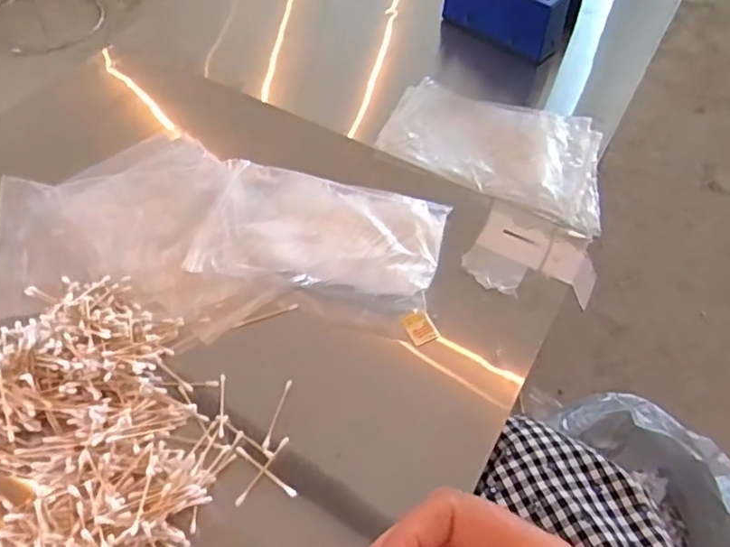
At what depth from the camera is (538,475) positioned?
54.6 cm

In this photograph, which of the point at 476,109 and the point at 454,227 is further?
the point at 476,109

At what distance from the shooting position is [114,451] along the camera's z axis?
1.728ft

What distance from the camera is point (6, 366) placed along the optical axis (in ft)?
1.873

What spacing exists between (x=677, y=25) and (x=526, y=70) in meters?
1.283

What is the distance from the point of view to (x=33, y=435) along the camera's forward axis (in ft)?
1.824

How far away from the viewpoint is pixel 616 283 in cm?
133.2

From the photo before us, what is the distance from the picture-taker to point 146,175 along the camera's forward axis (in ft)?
2.553

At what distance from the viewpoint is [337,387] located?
2.521ft

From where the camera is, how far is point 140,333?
0.608m

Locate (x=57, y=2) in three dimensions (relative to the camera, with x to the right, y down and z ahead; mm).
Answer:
(-1048, -927, 2041)

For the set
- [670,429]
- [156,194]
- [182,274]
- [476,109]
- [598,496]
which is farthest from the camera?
[670,429]

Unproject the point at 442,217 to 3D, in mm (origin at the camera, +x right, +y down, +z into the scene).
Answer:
(96, -70, 720)

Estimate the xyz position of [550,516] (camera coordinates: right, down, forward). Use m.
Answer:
(0.167, 0.219, 0.522)

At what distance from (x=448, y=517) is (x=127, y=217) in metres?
0.636

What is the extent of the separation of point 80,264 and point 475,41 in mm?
774

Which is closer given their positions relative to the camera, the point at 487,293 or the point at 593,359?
the point at 487,293

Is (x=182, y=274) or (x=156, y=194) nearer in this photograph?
(x=182, y=274)

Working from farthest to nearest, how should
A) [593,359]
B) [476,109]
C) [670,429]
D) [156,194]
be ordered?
1. [593,359]
2. [670,429]
3. [476,109]
4. [156,194]

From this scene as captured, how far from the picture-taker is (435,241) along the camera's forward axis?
691mm

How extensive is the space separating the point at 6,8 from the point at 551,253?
214.6 cm

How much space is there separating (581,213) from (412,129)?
269 mm

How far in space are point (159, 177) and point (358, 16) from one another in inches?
42.45
